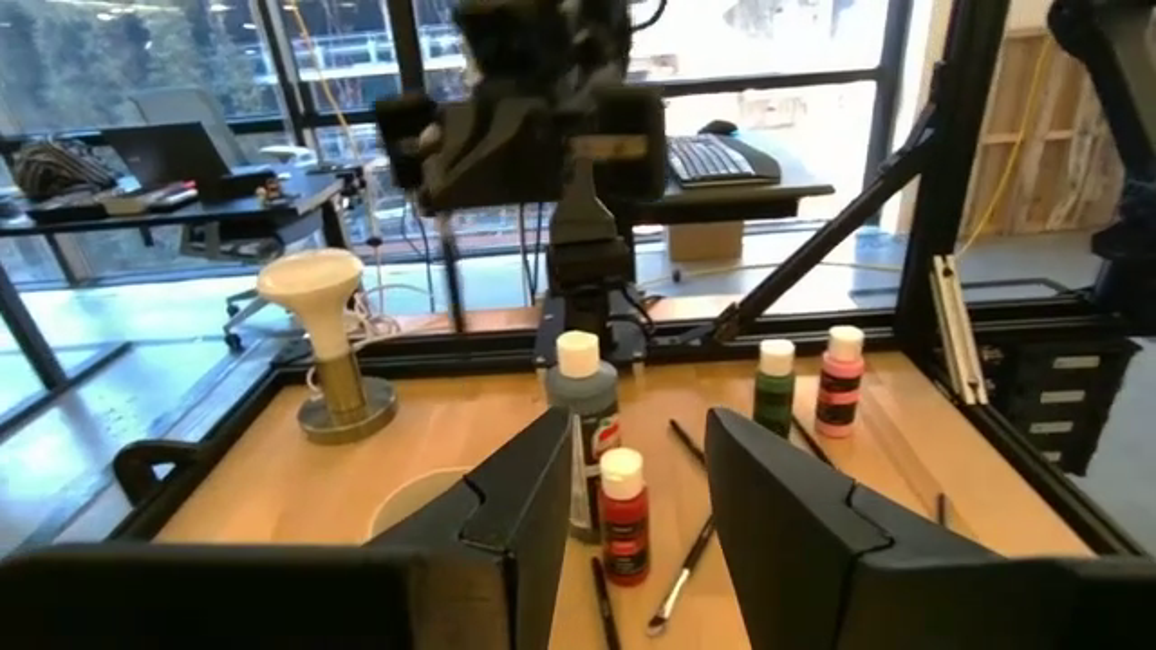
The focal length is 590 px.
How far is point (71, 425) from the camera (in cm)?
221.3
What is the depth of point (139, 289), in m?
3.386
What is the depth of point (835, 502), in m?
0.069
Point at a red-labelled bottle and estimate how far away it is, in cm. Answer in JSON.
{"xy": [624, 504], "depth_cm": 37.0}
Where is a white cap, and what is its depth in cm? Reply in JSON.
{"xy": [620, 463], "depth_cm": 37.0}
